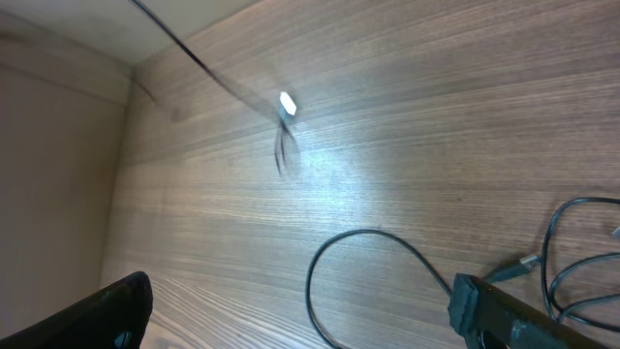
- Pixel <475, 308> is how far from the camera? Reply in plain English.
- Pixel <475, 308> lies at roughly 8.5 centimetres from the camera.
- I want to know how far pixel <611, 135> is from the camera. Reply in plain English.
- From where the picture was taken, pixel <611, 135> is about 24.6 centimetres away.
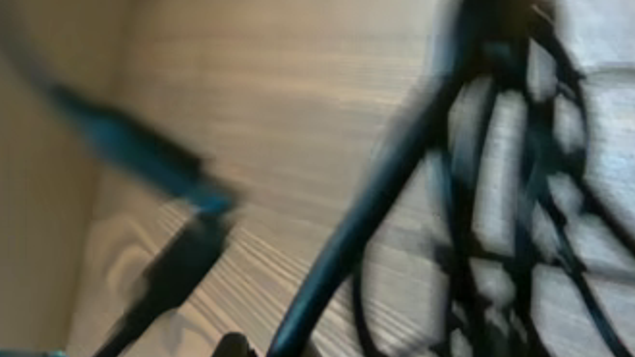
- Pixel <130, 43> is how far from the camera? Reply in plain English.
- Pixel <130, 43> lies at roughly 83.0 centimetres from the camera.
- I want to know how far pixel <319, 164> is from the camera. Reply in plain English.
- From where the picture was taken, pixel <319, 164> is about 46.9 centimetres away.
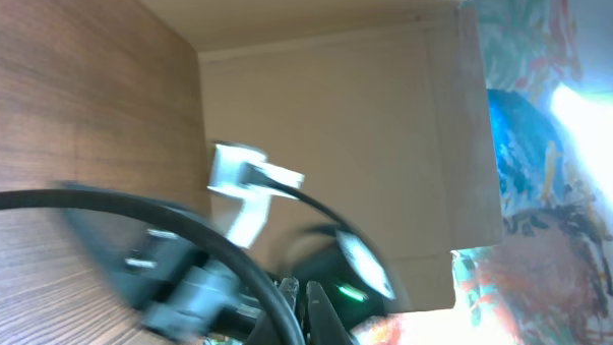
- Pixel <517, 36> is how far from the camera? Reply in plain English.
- Pixel <517, 36> lies at roughly 230.3 centimetres from the camera.
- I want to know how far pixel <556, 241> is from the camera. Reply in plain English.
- From where the picture was taken, pixel <556, 241> is about 213.9 centimetres away.
